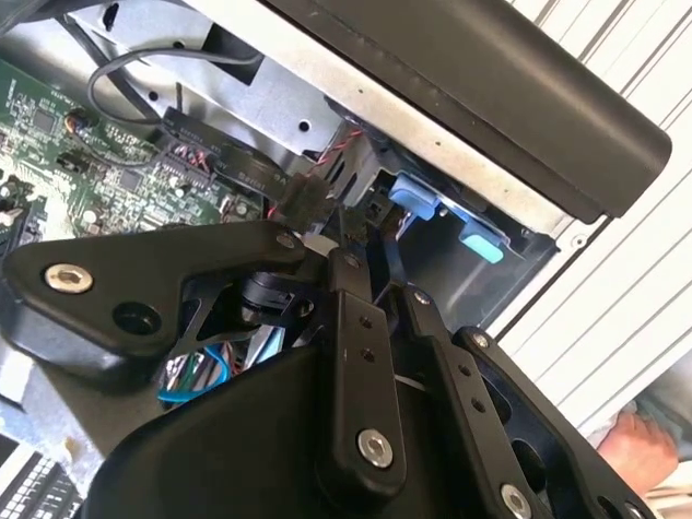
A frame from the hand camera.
Guess how far the surface at (654,289) is from the lens. I need it in centimeters. Format: JSON
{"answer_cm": 36}

For the log: distance between the surface at (476,473) and the surface at (654,289) in centimeters? Format: JSON
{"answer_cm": 38}

How far is the surface at (678,168) from me, looking through this camera in centimeters? Format: JSON
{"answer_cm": 31}

What's the distance from my viewpoint to the surface at (14,285) in centimeters? Format: JSON
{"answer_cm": 6}

Seen from the camera, which is farther off, the surface at (476,473) or the surface at (362,197)? Format: JSON
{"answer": "surface at (362,197)"}

distance from camera to the surface at (147,387) in centimeters? Format: JSON
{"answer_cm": 7}

Give an estimate of the distance between the surface at (678,168) and the surface at (452,393). I need it in centimeters. Format: JSON
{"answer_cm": 33}

